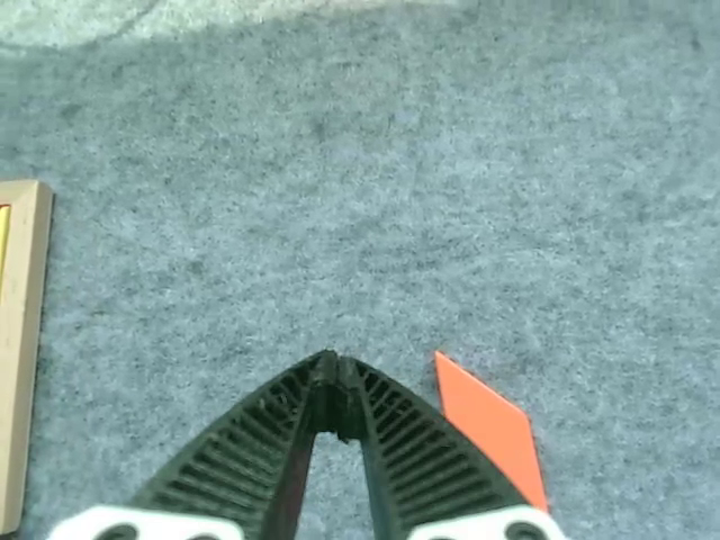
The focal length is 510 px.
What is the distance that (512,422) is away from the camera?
15.8cm

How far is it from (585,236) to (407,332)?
72mm

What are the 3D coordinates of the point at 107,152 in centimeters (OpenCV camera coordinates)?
(-10.4, -4.6, 19.9)

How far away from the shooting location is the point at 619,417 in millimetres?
164

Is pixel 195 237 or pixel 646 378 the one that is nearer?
pixel 646 378

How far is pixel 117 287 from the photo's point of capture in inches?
7.24

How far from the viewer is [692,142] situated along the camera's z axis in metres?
0.189

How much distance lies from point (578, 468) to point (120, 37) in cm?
23.9

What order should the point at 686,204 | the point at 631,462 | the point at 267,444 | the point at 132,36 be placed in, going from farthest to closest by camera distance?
the point at 132,36
the point at 686,204
the point at 631,462
the point at 267,444

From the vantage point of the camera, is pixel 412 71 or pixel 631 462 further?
pixel 412 71

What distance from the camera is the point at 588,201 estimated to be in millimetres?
185

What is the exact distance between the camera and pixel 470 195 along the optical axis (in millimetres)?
187

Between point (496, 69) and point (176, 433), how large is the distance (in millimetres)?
178

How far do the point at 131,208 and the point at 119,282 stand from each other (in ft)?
0.095

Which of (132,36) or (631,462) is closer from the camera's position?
(631,462)

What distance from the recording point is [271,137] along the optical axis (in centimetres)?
19.7

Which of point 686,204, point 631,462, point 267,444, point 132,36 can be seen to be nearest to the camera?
point 267,444

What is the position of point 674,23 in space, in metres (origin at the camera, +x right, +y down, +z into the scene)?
(0.120, -0.099, 0.203)

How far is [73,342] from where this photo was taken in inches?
7.06

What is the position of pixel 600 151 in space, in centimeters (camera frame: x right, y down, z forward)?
(8.4, -4.4, 19.0)

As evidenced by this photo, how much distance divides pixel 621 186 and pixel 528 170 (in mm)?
34

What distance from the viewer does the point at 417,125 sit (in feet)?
0.643

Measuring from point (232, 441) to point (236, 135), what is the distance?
13.6 centimetres
